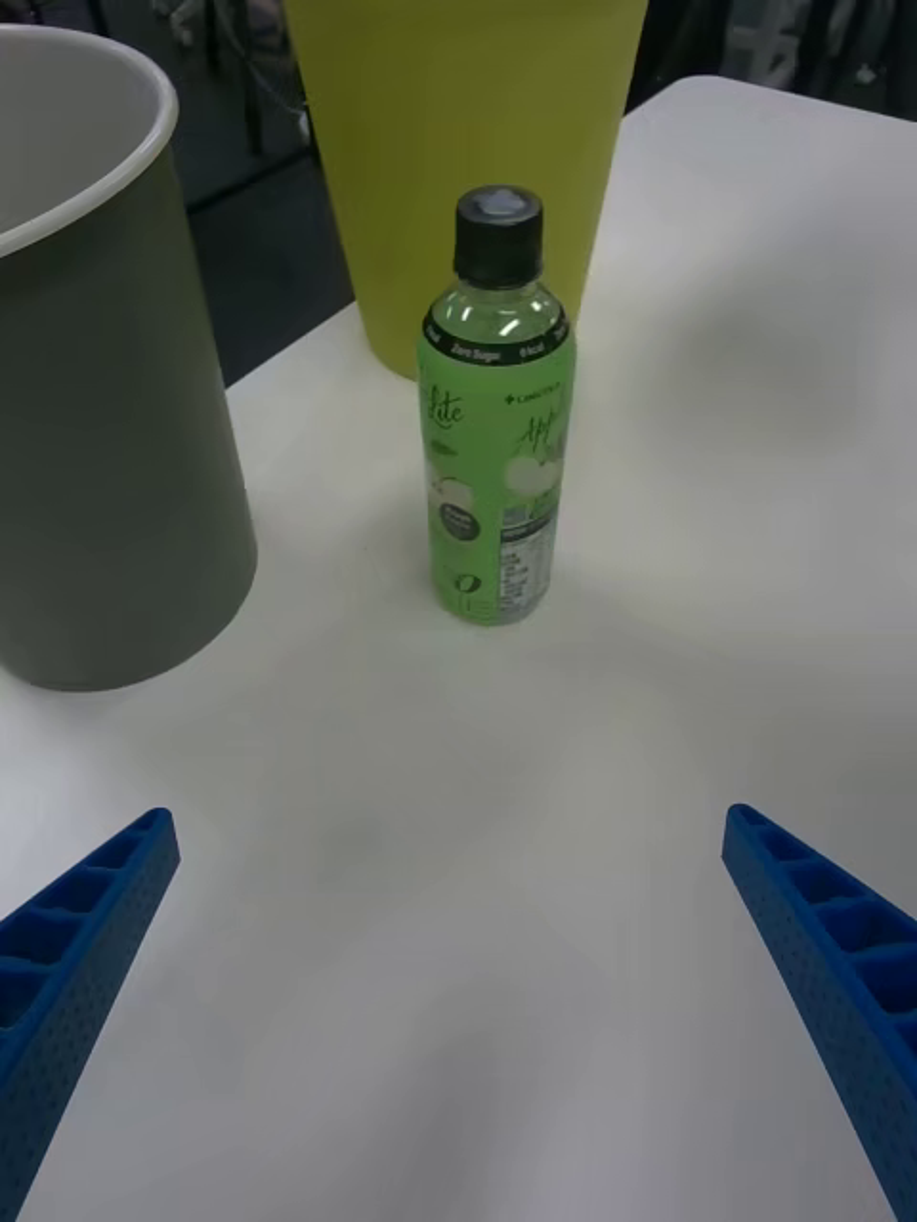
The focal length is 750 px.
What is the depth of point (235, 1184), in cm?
26.3
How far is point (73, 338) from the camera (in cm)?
23.8
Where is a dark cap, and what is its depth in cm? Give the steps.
Position in the image: (491, 235)
Endpoints: (498, 186), (498, 287)
Span in the image = 287 - 186 = 101 px
Physical span: about 3.4 cm
Depth = focal length * physical span / span in the image = 750 * 3.4 / 101 = 25.2 cm
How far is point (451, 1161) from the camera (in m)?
0.27
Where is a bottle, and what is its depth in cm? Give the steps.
Position in the image: (495, 371)
Endpoints: (421, 404), (568, 404)
Span in the image = 568 - 421 = 147 px
Physical span: about 5.8 cm
Depth = focal length * physical span / span in the image = 750 * 5.8 / 147 = 29.6 cm
